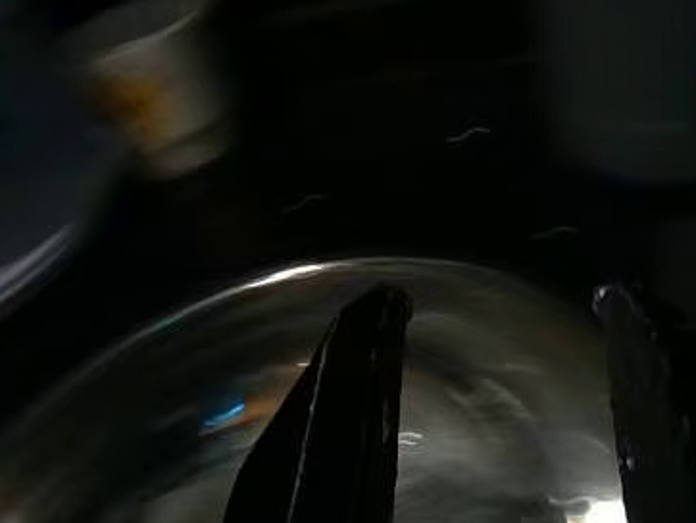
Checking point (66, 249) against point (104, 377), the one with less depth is point (104, 377).
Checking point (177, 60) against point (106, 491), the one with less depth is point (106, 491).
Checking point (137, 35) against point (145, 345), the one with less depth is point (145, 345).
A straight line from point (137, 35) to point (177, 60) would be 1.1 inches long.
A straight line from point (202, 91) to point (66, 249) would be 4.3 inches long.
